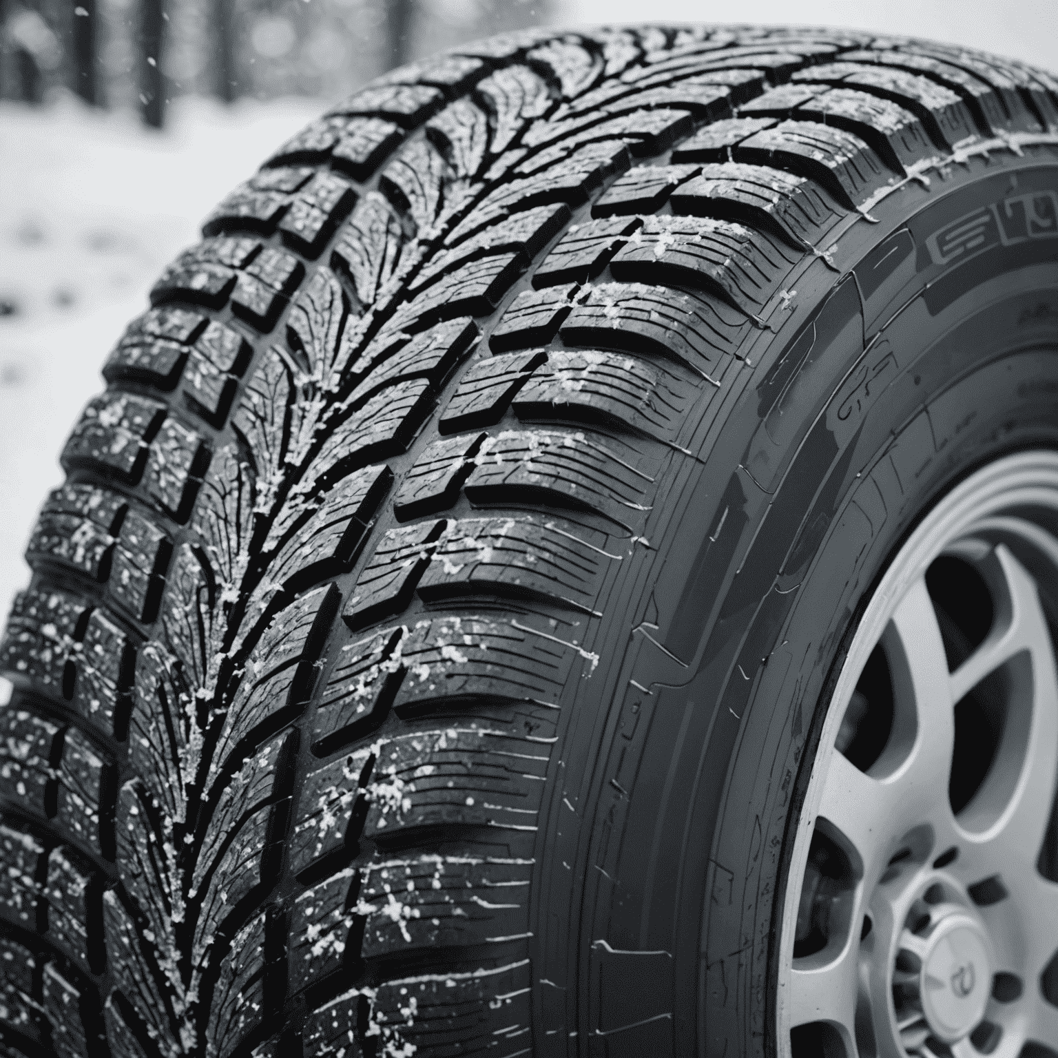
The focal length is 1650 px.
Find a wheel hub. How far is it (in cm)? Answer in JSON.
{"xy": [955, 978], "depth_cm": 80.4}
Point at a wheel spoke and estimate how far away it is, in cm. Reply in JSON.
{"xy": [921, 704], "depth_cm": 77.9}
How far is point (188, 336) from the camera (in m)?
0.837
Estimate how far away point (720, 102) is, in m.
0.793
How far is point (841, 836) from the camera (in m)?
0.742
